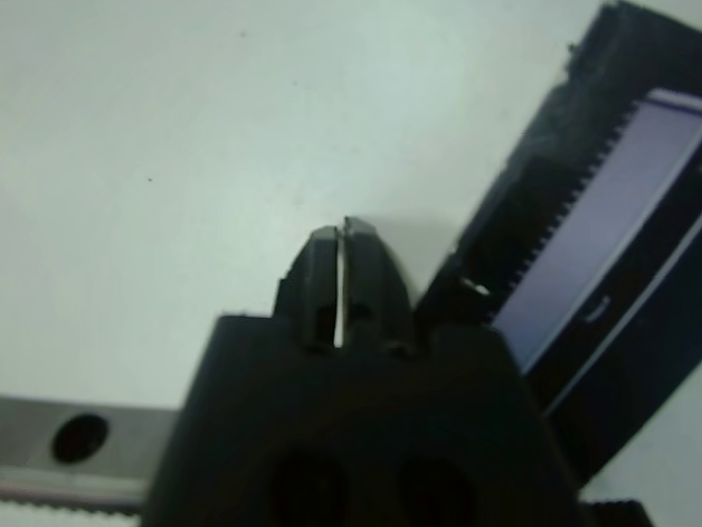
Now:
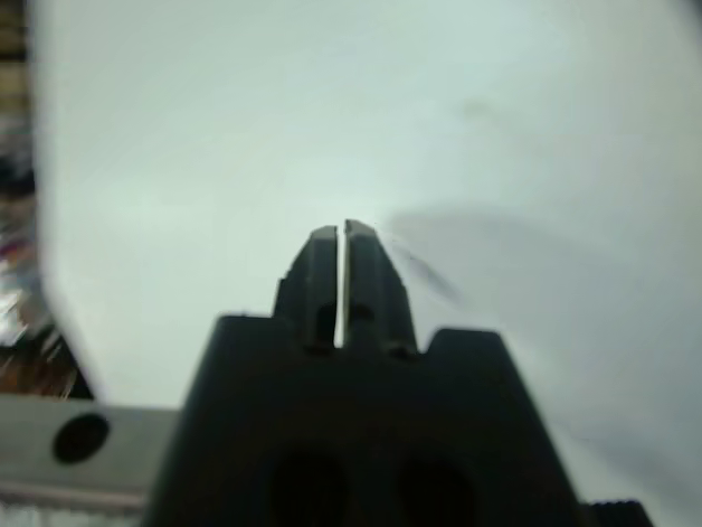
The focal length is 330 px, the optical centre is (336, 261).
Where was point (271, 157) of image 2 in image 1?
[187, 266]
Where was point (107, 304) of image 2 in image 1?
out of view
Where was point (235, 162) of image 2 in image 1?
[138, 256]
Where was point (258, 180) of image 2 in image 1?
[169, 285]
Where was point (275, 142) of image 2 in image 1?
[193, 253]
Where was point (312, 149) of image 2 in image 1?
[239, 273]
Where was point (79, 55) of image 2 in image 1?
out of view
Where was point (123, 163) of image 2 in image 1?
out of view
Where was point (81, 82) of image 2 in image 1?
out of view
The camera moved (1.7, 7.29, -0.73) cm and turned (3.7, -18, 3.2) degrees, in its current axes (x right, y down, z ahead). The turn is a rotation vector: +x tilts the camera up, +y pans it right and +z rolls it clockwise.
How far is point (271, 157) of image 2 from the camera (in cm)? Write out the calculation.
Match in image 1: (187, 266)
Lens distortion: small
Corrected for the turn = (187, 266) rotated by (-3.7, 18, -3.2) degrees = (300, 291)
Shift in y = 291 - 157 = 134 px
Pixels from centre = 291 - 261 = 30 px
Depth = (focal length * move down - pixels from centre * move ahead) / shift = (330 * 7.29 - 30 * (-0.73)) / 134 = (2405.7 - (-21.9)) / 134 = 2427.6 / 134 = 18.1 cm
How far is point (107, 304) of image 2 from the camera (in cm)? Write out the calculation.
Match in image 1: out of view, so can't triangulate
Estimated depth ~ 38.5 cm
